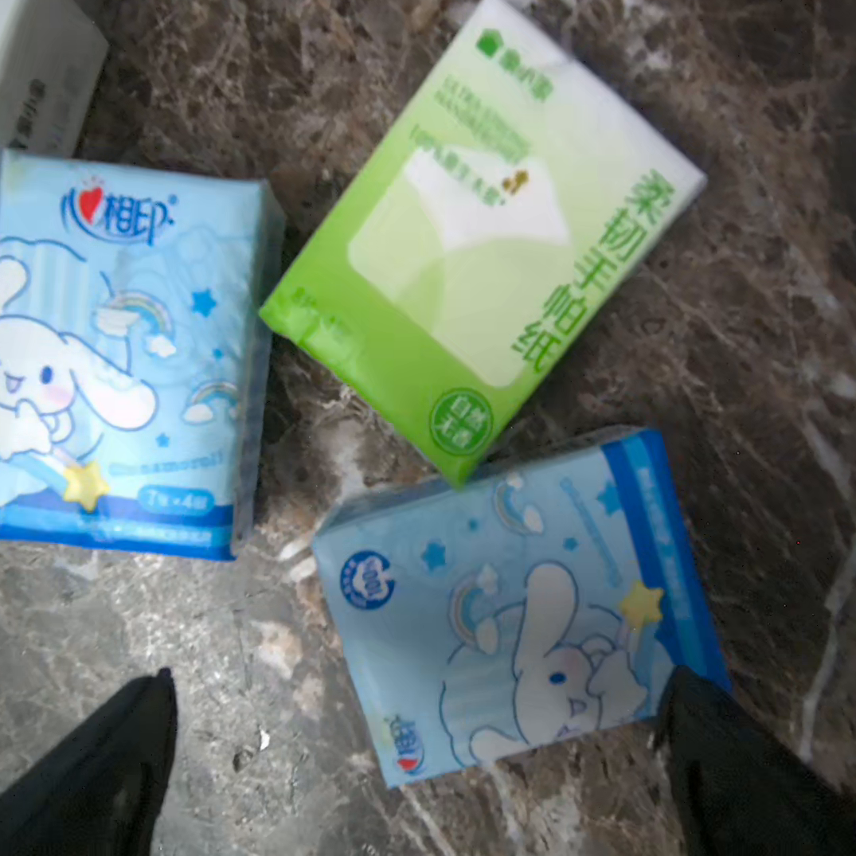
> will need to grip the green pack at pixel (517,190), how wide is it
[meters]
0.069 m
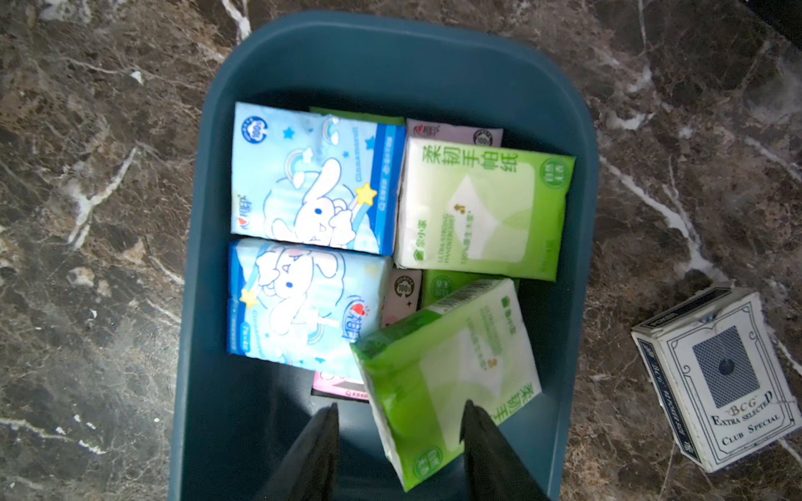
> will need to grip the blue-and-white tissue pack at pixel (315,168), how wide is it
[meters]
0.071 m
